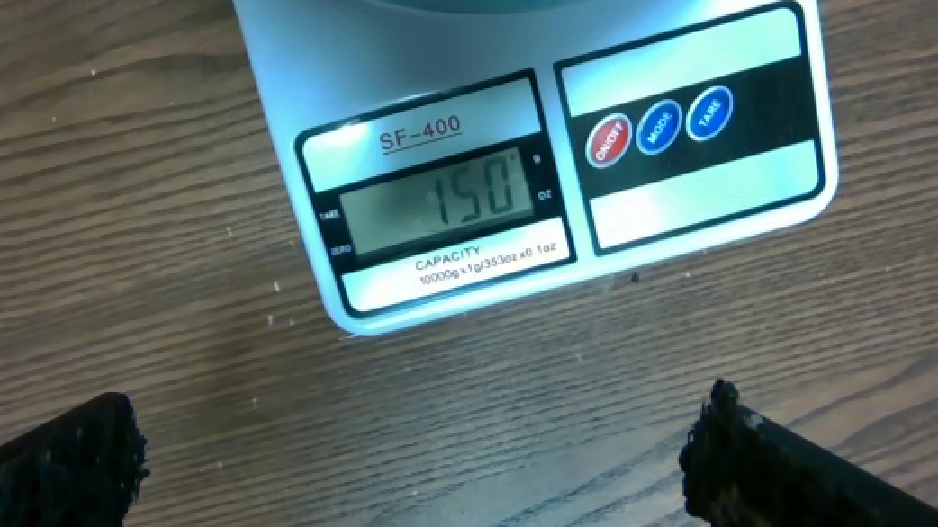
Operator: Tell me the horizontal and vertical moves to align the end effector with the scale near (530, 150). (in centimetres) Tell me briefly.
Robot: I'd say 3 cm to the right and 2 cm up.
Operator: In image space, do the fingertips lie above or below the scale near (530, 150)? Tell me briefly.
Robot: In the camera image, the fingertips are below the scale near (530, 150).
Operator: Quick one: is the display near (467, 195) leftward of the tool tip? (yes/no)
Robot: No
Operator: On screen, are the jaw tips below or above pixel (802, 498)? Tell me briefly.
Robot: The jaw tips appear above pixel (802, 498) in the photo.
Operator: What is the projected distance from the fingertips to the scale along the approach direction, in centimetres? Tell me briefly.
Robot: It's 8 cm.
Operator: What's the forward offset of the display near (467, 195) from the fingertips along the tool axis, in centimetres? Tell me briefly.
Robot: 8 cm along the approach axis.
